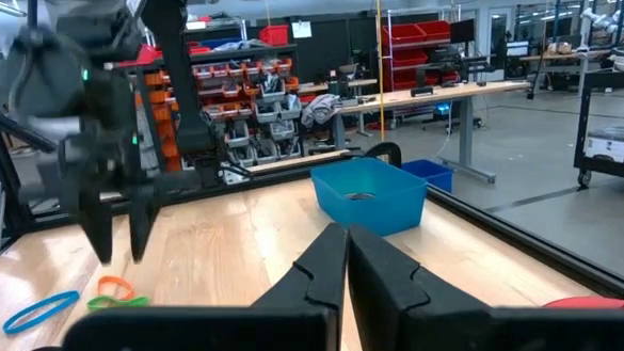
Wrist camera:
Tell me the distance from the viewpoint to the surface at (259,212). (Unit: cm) Roughly 62.4 cm.
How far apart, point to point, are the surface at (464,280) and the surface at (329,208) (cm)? Roughly 24.0 cm.
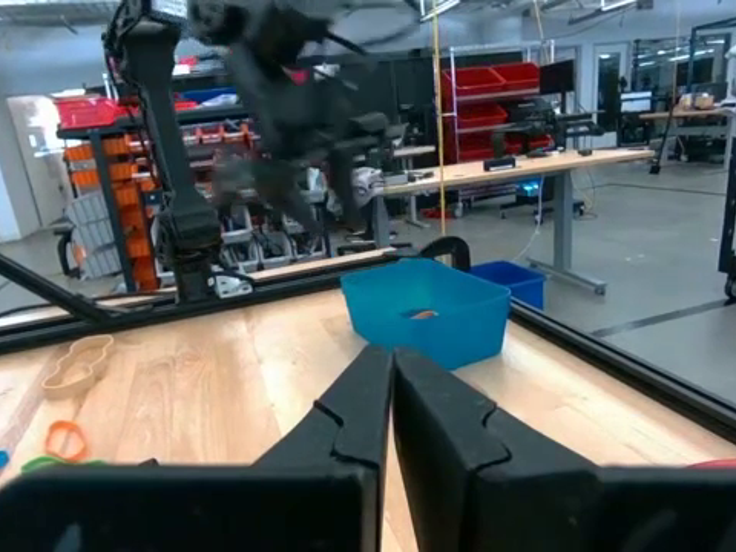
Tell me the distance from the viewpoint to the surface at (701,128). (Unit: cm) Roughly 519.1 cm.
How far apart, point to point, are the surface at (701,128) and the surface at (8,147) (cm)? Roughly 684.8 cm.
